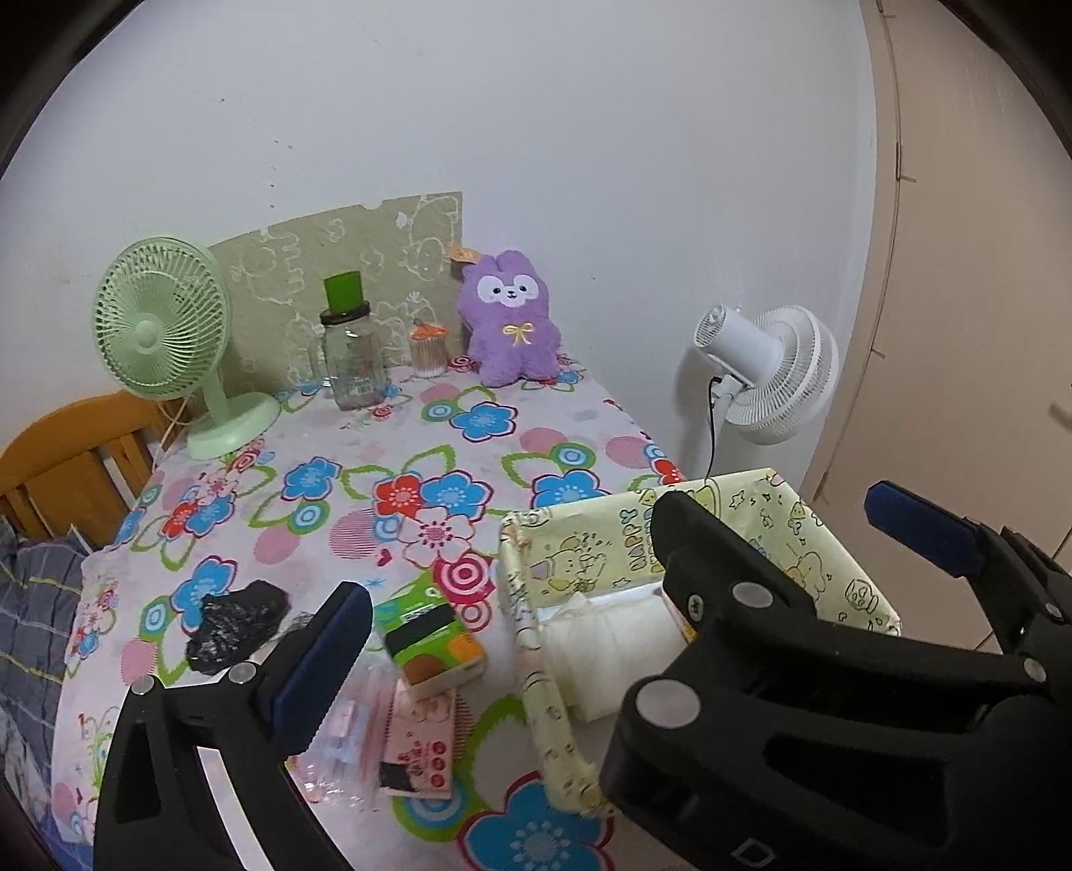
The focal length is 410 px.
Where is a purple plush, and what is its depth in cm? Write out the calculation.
Pixel: (515, 340)
Edge pixels: (469, 329), (548, 310)
Span in pixels = sqrt((548 - 469)^2 + (329 - 310)^2) = 81 px
Actual span ≈ 11.8 cm
Depth = focal length * actual span / span in pixels = 410 * 11.8 / 81 = 59.7 cm
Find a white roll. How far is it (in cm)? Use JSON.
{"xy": [601, 648], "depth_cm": 22.2}
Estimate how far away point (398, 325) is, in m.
0.619
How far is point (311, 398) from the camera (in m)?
0.570
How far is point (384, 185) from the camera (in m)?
0.479
